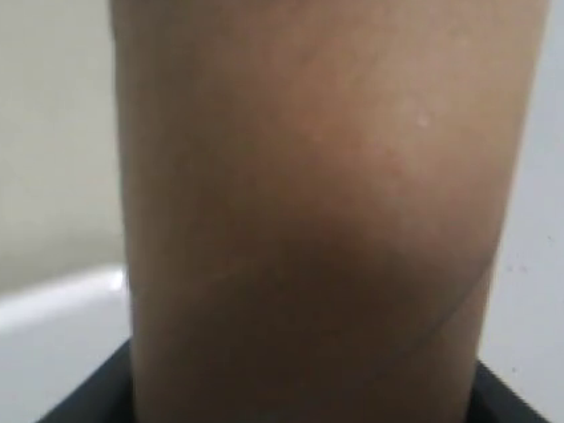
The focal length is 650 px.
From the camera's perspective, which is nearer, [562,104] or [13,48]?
[562,104]

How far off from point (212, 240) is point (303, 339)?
0.01 metres

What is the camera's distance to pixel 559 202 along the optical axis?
39.1 cm

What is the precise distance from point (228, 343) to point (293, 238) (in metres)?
0.01

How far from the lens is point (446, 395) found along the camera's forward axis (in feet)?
0.27

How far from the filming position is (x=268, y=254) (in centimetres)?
6.4

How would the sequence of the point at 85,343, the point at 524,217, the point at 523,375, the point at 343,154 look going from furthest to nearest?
the point at 523,375 → the point at 524,217 → the point at 85,343 → the point at 343,154

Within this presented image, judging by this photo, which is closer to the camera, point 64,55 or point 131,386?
point 131,386

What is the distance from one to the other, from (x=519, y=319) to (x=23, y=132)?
13.42 inches

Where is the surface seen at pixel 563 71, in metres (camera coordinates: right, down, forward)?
(0.159, -0.079, 0.369)

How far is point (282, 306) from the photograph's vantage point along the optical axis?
0.07 meters

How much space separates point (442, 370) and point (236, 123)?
0.128ft

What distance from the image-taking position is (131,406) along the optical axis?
3.81 inches

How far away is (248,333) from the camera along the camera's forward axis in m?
0.07

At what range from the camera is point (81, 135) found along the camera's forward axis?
1.431ft

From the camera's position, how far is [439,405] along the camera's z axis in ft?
0.26

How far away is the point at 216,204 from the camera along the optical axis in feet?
0.21

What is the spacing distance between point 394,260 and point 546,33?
35.0 centimetres

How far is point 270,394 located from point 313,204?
0.02 metres

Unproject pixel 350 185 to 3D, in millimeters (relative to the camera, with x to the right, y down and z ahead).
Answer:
(6, -2, 61)

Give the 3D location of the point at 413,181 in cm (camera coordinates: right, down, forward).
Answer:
(1.3, -0.3, 6.2)

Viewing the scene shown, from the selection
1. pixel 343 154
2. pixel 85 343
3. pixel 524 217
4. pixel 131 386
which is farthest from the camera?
pixel 524 217
